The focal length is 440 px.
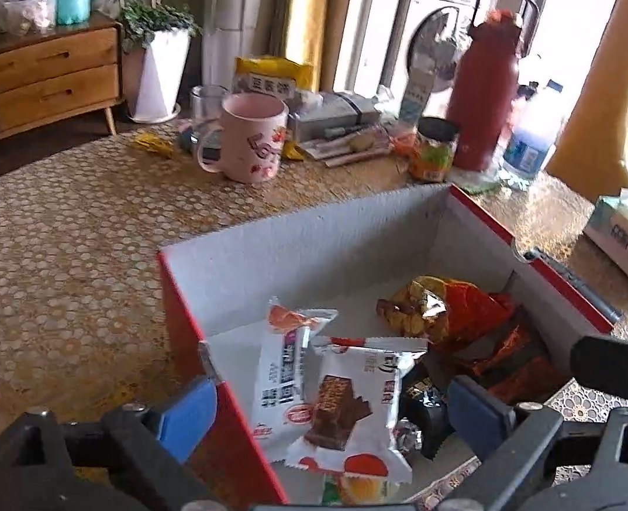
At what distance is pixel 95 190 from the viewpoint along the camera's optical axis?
1.680 feet

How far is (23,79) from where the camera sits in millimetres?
1224

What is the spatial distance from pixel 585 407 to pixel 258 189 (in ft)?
1.508

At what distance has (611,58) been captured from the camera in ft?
2.511

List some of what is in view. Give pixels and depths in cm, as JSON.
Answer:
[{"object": "gold-patterned table", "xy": [34, 263], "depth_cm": 40.4}]

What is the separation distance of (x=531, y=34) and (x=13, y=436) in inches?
121.86

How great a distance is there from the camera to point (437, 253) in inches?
17.66

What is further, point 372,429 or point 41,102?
point 41,102

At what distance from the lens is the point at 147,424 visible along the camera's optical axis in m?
0.093

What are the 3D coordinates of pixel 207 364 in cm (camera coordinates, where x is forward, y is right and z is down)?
(23.4, -6.0, 6.0)

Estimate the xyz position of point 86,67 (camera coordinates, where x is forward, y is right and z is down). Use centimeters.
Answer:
(136.6, -85.2, -70.6)

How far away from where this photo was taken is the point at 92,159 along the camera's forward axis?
0.570 meters

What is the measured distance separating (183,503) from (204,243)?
255mm

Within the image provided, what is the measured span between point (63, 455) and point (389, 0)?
192.8 centimetres

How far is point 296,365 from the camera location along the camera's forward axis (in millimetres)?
296

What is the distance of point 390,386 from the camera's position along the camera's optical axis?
25.6 centimetres

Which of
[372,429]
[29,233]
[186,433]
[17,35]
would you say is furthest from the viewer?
[17,35]

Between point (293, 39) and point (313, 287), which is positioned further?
point (293, 39)
